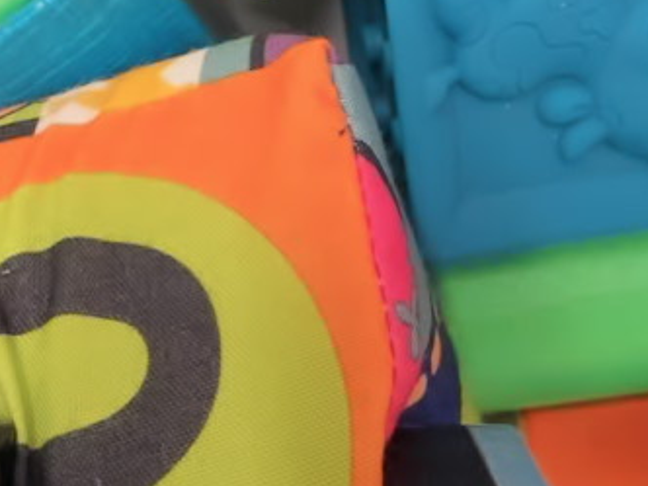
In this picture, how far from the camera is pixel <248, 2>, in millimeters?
around 180mm
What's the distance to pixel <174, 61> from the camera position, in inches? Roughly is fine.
around 4in
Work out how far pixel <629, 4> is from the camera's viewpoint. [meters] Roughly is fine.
around 0.14m
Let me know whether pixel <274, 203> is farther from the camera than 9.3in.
nope
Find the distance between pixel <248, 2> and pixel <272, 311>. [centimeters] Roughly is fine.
around 9cm
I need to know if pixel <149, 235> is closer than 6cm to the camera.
nope
